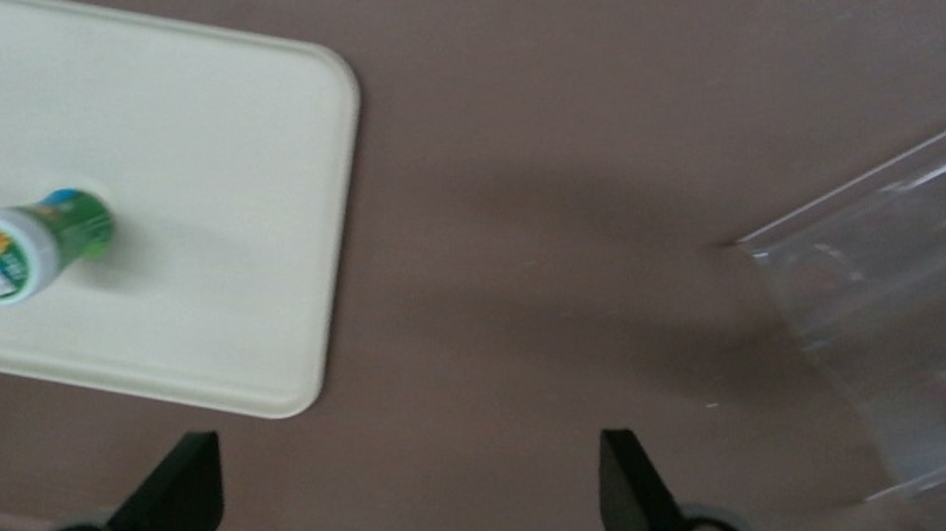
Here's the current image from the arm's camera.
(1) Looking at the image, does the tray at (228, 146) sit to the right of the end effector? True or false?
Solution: False
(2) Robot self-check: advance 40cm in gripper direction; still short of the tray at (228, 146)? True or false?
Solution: False
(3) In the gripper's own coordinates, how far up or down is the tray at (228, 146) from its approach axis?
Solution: 6.2cm up
